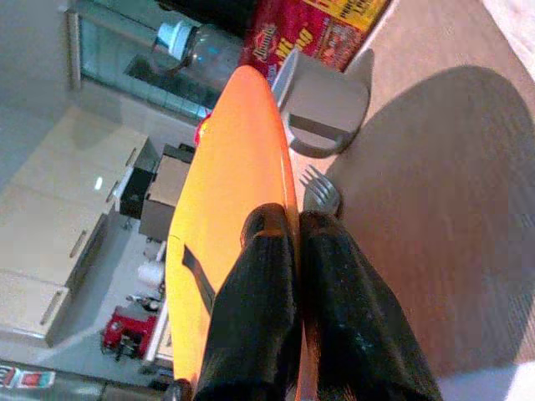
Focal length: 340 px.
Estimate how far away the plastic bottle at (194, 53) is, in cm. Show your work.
True span ≈ 8.2 cm
Edge pixels: (186, 72), (209, 24)
Span in the image = √((209 − 186)² + (72 − 24)²) = 53 px
Distance from the camera = focal length × true span ÷ span in the image = 340 × 8.2 ÷ 53 = 52.6 cm
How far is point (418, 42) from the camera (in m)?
0.248
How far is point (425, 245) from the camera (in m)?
0.172
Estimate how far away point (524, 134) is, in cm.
13.7
